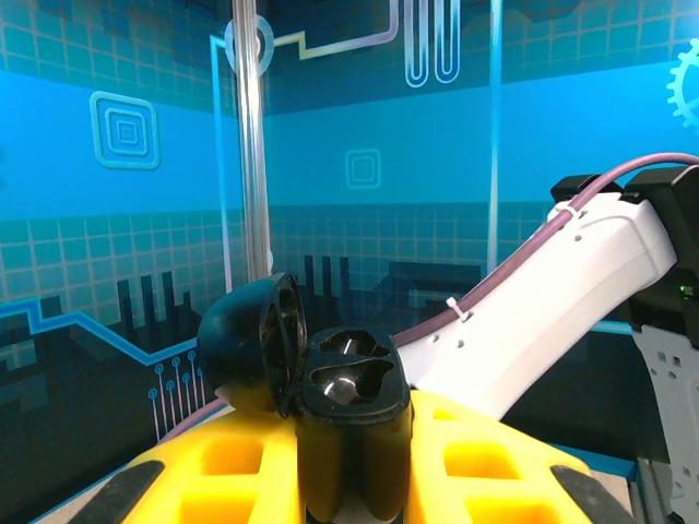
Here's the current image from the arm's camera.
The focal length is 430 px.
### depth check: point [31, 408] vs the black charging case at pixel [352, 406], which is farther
Point [31, 408] is deeper.

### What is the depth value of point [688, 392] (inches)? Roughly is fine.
It's 12 in away.

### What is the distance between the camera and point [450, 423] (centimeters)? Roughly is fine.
It's about 7 cm away.

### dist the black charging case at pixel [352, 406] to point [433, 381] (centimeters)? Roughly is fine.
Straight line: 16 cm.

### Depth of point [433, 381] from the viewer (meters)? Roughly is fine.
Estimated at 0.22 m.

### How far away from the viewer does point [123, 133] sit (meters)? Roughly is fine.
That's 0.68 m.

